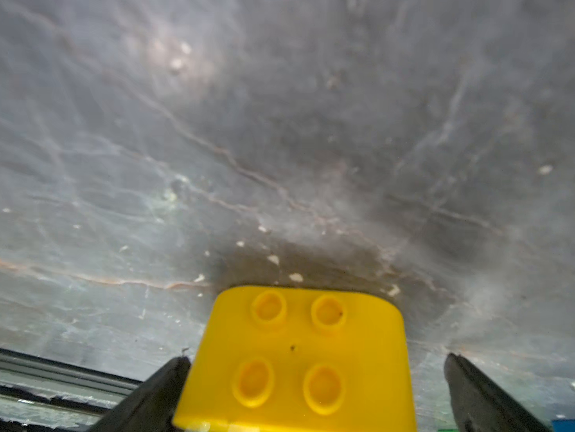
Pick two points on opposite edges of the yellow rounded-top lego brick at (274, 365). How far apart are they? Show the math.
True span ≈ 5.7 cm
Edges: (194, 360), (409, 376)
Apparent span = √((409 − 194)² + (376 − 360)²) = 216 px
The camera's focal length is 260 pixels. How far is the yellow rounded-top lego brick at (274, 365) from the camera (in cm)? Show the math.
Depth = focal length × true span ÷ apparent span = 260 × 5.7 ÷ 216 = 6.9 cm
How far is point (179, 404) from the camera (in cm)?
6.5
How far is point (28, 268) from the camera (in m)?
0.085
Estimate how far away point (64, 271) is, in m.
0.084
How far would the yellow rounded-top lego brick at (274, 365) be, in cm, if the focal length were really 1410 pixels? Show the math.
Depth = focal length × true span ÷ apparent span = 1410 × 5.7 ÷ 216 = 37.2 cm
